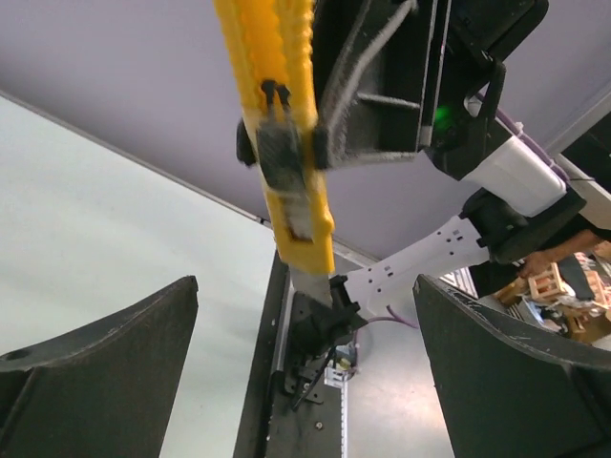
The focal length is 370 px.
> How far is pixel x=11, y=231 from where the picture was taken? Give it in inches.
19.7
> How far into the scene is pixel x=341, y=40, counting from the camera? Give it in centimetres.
14.0
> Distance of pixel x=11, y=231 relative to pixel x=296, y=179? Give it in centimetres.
54.8
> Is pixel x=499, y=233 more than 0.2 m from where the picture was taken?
yes
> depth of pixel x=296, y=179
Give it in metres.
0.125
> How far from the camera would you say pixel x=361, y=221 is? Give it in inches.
33.5
